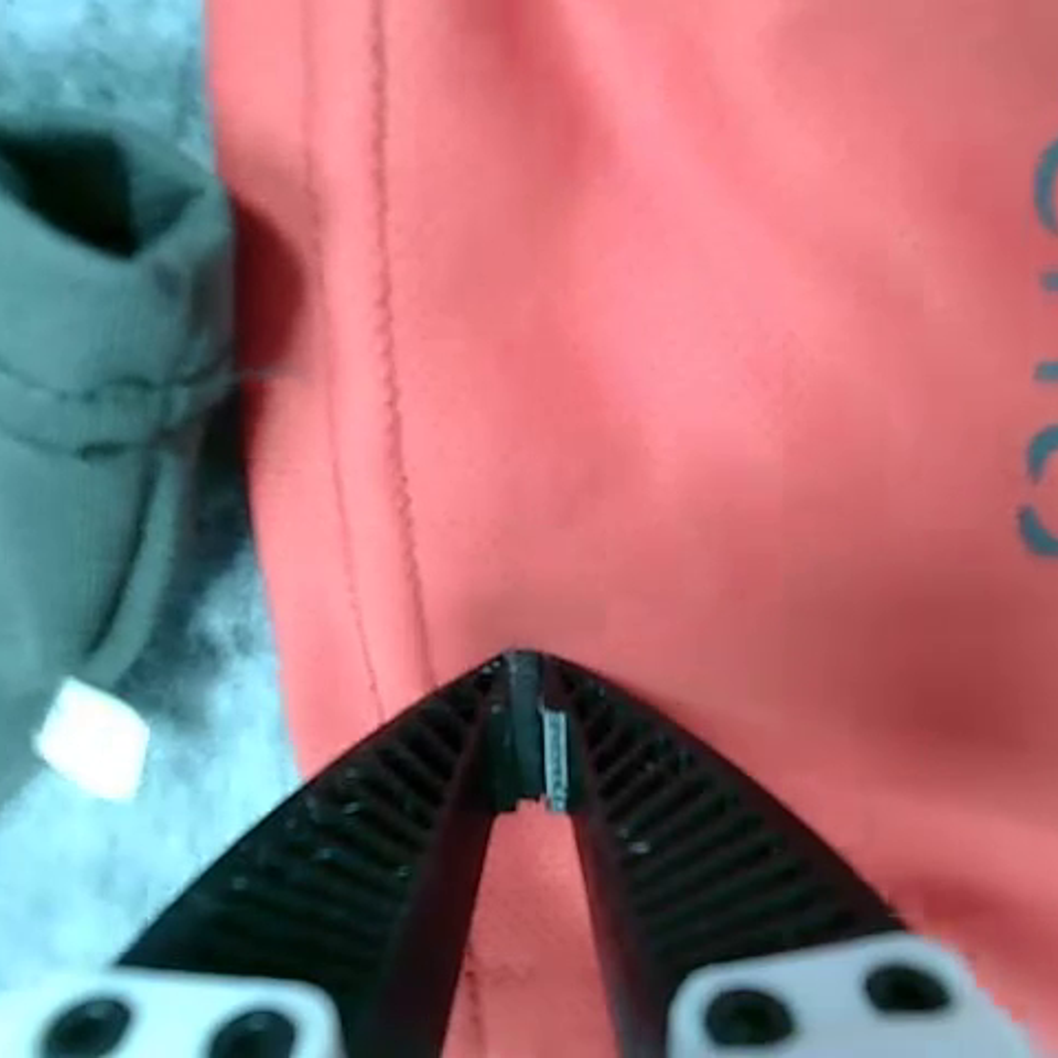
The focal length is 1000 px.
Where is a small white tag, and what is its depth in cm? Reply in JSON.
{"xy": [89, 739], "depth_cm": 11.7}
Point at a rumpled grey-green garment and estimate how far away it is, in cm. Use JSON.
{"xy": [34, 441], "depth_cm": 8.3}
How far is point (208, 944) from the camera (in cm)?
8.1
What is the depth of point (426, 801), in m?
0.100
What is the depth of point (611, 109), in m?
0.102
